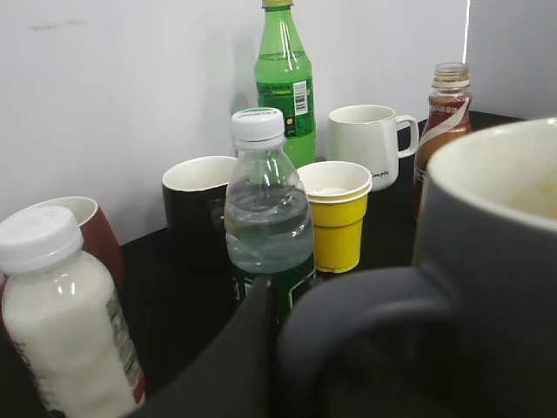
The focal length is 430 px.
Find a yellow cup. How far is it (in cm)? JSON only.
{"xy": [333, 196], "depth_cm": 34.5}
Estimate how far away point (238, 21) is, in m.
0.476
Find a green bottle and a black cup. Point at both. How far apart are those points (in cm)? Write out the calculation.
Green bottle: pixel (283, 67), depth ≈ 42.9 cm
Black cup: pixel (202, 250), depth ≈ 38.0 cm
Gap in the image plane ≈ 19.1 cm
Depth gap = 42.9 − 38.0 = 4.9 cm
Total distance = √(gap in the image plane² + depth gap²) = √(19.1² + 4.9²) = 19.7 cm
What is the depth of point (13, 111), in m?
0.365
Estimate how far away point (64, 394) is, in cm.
22.9
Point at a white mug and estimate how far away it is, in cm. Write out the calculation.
Pixel: (364, 139)
Edges: (332, 112), (399, 158)
Apparent size = √((399 − 332)² + (158 − 112)²) = 81 px
Physical size ≈ 10.2 cm
Depth = focal length × physical size / apparent size = 430 × 10.2 / 81 = 54.1 cm
